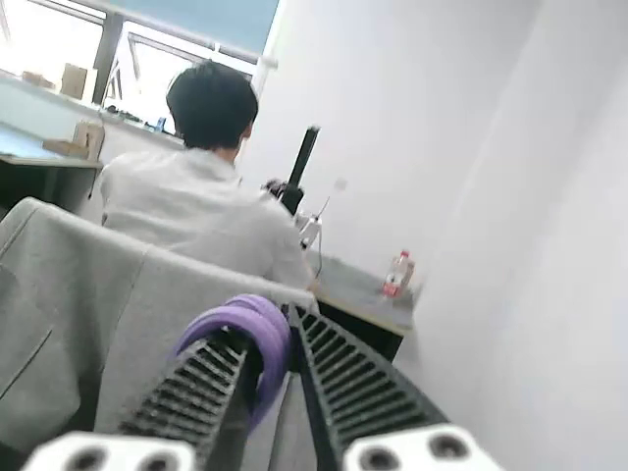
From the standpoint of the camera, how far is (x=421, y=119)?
202.5 cm

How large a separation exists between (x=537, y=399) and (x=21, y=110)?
9.427ft

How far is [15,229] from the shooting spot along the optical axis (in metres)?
0.606

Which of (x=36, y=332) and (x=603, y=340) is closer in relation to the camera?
(x=36, y=332)

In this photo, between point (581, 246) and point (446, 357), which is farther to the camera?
point (446, 357)

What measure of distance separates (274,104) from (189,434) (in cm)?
221.9

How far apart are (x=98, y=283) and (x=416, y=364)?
4.817ft

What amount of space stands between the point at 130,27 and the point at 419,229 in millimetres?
1879

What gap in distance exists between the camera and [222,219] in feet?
2.525

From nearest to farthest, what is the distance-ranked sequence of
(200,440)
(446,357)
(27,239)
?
1. (200,440)
2. (27,239)
3. (446,357)

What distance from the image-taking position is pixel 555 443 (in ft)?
3.068

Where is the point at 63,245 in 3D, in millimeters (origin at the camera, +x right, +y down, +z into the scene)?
(-352, 14, 606)

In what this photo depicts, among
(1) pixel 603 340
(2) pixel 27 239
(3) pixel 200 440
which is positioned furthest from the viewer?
(1) pixel 603 340

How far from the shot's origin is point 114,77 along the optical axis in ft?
8.073

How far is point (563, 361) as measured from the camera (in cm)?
101.5

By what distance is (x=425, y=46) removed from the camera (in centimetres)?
199.8

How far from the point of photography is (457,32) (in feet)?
6.431

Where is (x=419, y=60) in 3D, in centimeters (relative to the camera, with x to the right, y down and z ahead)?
(44.3, -79.4, 200.9)

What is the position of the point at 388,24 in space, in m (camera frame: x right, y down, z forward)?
(0.303, -0.965, 2.023)

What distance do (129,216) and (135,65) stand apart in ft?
6.680

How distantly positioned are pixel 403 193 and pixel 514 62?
2.375 feet

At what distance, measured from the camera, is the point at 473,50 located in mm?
1951

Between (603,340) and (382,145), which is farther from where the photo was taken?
(382,145)
